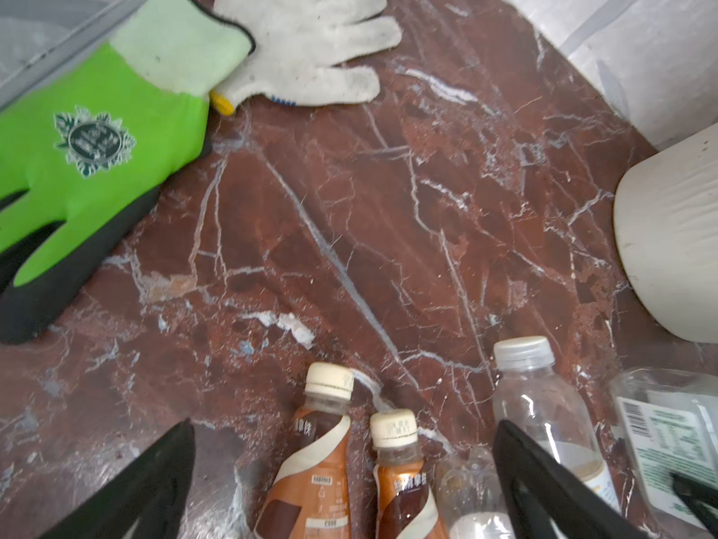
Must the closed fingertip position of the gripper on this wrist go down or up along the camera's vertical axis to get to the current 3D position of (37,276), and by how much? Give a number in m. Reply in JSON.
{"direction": "up", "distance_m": 0.047}

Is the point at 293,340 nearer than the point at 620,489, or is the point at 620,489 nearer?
the point at 293,340

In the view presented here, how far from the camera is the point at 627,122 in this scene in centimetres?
43.3

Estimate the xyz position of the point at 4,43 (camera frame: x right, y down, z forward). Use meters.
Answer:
(-0.269, -0.160, 0.214)

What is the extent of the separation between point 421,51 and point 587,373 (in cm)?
35.3

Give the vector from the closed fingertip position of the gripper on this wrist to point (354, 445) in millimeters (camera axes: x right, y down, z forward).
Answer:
(2, 70, 129)

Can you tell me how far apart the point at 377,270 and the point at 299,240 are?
0.224 feet

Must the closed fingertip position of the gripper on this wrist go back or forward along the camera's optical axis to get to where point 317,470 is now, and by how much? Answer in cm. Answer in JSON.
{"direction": "forward", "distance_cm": 7.8}

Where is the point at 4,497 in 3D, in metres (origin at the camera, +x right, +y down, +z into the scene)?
(-0.191, 0.114, 0.152)

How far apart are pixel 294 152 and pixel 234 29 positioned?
0.09 meters

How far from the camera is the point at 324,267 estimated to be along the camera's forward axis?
240mm

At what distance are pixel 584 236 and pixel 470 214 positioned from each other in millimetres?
153

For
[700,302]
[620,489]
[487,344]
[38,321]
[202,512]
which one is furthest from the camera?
[700,302]

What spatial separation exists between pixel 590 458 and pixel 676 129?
1.588 feet

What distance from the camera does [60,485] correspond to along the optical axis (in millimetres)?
161

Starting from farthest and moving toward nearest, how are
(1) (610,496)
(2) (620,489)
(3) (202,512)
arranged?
1. (2) (620,489)
2. (1) (610,496)
3. (3) (202,512)

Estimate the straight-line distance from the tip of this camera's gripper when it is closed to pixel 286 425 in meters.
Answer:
0.13

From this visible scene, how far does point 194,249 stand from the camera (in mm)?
208

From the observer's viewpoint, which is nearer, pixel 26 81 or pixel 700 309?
pixel 26 81

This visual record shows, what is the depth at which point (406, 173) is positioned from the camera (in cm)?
28.6

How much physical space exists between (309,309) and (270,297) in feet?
0.10

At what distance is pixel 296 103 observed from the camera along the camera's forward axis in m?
0.25

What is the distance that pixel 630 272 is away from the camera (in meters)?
0.36

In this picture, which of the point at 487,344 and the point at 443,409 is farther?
the point at 487,344

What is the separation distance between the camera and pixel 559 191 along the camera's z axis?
0.36 meters

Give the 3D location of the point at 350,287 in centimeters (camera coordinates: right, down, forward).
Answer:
(-0.8, 1.3, 24.5)

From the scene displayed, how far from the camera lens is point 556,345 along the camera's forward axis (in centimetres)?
31.0
